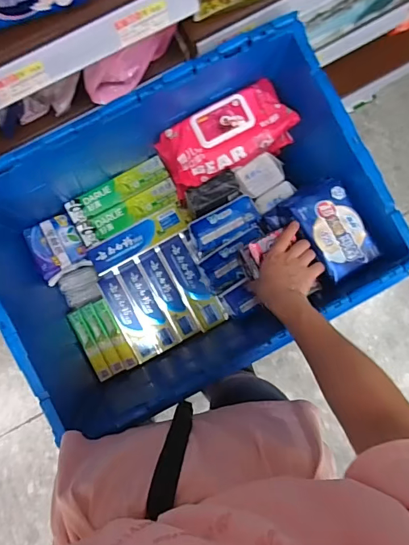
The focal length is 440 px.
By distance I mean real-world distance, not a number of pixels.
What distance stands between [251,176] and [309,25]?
0.323 meters

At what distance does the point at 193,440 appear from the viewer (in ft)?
1.500

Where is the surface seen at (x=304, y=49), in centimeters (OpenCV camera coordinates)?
(14.5, -32.5, 65.2)

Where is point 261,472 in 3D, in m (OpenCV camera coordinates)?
(0.054, 0.191, 0.415)

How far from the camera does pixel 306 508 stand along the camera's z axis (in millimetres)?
306

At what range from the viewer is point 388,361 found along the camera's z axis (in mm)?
1446

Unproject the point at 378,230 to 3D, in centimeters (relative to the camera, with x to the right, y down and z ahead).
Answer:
(26.6, -6.5, 68.7)

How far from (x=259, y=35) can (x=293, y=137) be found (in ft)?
0.670

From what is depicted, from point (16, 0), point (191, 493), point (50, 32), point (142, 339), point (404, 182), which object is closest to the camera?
point (191, 493)

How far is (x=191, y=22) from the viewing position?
641 millimetres

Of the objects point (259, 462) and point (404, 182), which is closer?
point (259, 462)

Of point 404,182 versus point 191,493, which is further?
point 404,182

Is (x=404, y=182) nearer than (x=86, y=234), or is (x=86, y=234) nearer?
(x=86, y=234)

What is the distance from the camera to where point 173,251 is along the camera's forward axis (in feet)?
2.824

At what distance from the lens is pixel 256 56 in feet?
2.385

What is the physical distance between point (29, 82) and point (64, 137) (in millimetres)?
112

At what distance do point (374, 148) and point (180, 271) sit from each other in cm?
97.3

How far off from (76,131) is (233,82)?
288 millimetres

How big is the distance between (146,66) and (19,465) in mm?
1303

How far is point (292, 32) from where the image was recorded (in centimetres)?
64.5

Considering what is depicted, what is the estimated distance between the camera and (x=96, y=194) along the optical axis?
818 millimetres

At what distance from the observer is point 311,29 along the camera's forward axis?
2.850ft

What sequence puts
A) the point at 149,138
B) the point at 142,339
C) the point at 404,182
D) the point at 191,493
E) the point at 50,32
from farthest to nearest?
1. the point at 404,182
2. the point at 142,339
3. the point at 149,138
4. the point at 50,32
5. the point at 191,493
